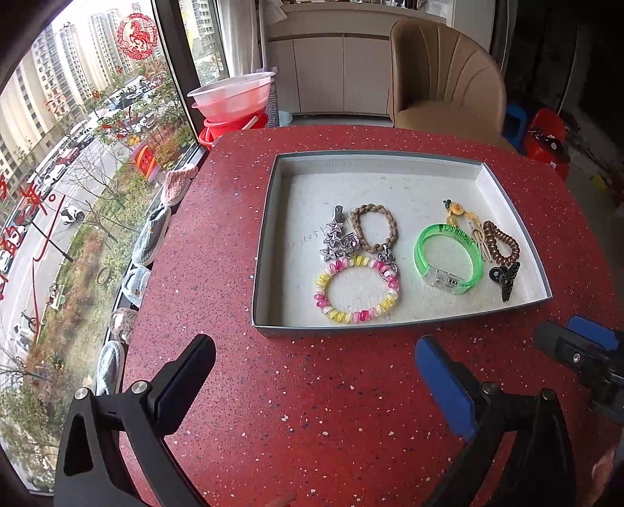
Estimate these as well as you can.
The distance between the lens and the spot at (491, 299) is 196 mm.
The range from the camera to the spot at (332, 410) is 165 mm.
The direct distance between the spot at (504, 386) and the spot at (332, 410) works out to 166 mm.
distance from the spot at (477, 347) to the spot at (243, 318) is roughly 219 mm
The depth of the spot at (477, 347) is 178 mm.
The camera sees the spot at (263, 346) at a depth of 195 mm.
